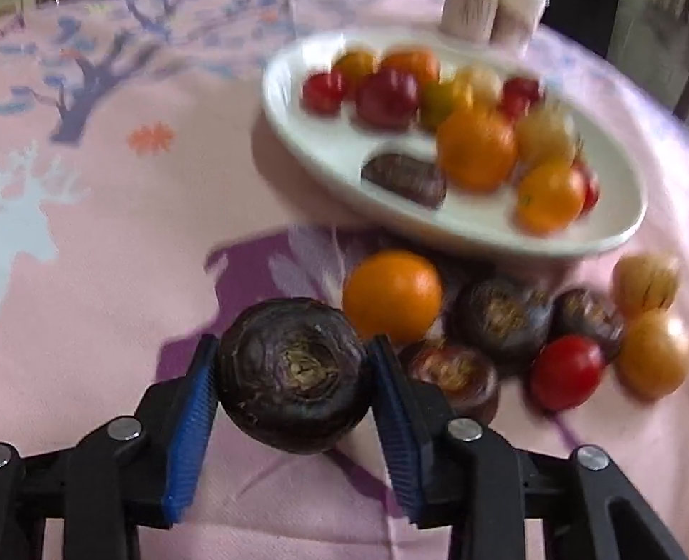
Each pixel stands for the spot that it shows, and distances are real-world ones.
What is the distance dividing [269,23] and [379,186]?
32.8cm

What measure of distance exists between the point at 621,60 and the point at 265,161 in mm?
1751

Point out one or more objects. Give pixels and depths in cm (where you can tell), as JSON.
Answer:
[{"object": "white oval plate", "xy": [300, 118]}, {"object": "red fruit", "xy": [565, 372], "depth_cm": 14.8}, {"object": "dark purple-brown fruit", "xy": [296, 376], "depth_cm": 10.5}]

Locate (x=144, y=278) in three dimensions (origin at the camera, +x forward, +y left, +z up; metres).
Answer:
(0.173, 0.085, -0.001)

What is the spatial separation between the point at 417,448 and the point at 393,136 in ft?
0.731

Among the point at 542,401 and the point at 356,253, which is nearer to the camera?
the point at 542,401

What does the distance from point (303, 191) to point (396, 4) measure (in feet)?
1.491

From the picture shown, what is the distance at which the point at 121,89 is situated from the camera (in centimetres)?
27.6

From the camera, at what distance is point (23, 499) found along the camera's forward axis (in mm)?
57

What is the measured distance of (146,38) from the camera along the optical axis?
351mm

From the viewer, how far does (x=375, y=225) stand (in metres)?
0.214

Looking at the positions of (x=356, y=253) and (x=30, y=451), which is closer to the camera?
(x=30, y=451)

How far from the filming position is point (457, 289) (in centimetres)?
20.1

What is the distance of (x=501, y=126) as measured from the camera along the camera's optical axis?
0.219 meters

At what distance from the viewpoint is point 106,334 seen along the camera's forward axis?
15.2cm

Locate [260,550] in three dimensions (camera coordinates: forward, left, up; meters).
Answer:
(0.114, 0.023, -0.083)

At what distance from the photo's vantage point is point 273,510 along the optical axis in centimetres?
12.4

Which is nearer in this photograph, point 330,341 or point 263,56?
point 330,341
